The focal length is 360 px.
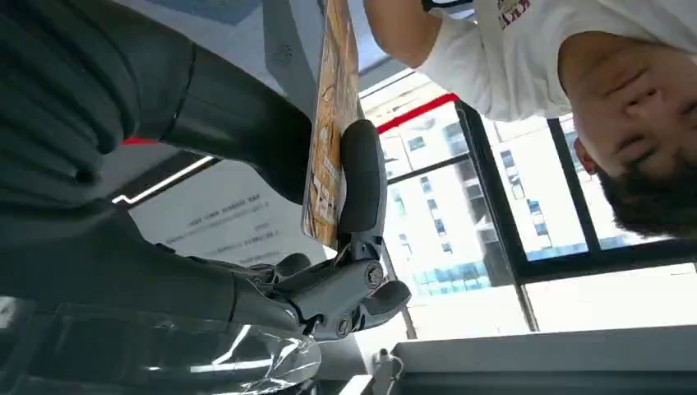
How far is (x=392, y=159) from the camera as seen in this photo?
3.833m

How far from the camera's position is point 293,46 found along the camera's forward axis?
1319 mm

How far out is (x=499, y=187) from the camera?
3.246 m

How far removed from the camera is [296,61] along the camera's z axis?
1.324 meters

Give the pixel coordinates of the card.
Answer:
(333, 123)

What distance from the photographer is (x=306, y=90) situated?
1319 mm

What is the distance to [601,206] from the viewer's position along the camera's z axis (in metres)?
2.868

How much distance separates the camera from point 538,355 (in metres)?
2.985

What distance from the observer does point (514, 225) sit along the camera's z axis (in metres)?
3.248
